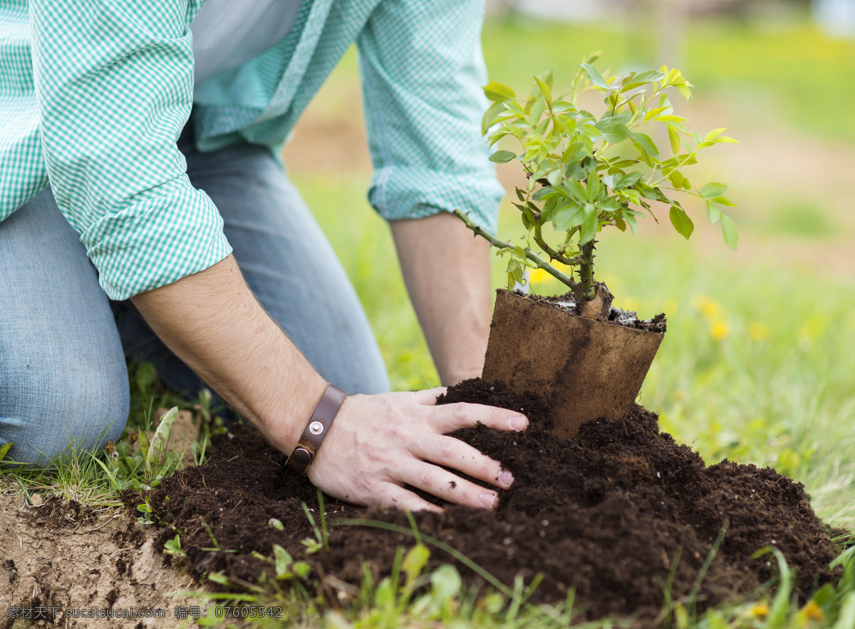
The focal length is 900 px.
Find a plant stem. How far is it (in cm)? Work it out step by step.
Location: (510, 247)
Edge pixels: (454, 212), (576, 284)
Apparent span = √((576 − 454)² + (284 − 212)²) = 142 px
Actual span ≈ 11.8 cm
Distance from the camera = focal length × actual span / apparent span = 900 × 11.8 / 142 = 74.8 cm
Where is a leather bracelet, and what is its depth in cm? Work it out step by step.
Location: (316, 428)
Edge pixels: (294, 471), (338, 388)
Apparent span = √((338 − 294)² + (471 − 388)²) = 94 px
Actual span ≈ 8.1 cm
Distance from the camera = focal length × actual span / apparent span = 900 × 8.1 / 94 = 77.6 cm
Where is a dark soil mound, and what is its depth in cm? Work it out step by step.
Location: (535, 523)
Edge pixels: (150, 498), (822, 523)
Apparent span = √((822 − 150)² + (523 − 498)²) = 672 px
Actual span ≈ 52.2 cm
Distance from the camera = focal length × actual span / apparent span = 900 × 52.2 / 672 = 69.9 cm
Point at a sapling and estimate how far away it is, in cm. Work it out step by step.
Location: (596, 170)
Edge pixels: (499, 249), (691, 93)
Apparent span = √((691 − 499)² + (249 − 93)²) = 247 px
Actual span ≈ 19.4 cm
Distance from the camera = focal length × actual span / apparent span = 900 × 19.4 / 247 = 70.7 cm
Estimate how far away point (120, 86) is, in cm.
74.1
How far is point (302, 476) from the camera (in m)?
0.807
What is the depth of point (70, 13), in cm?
72.7
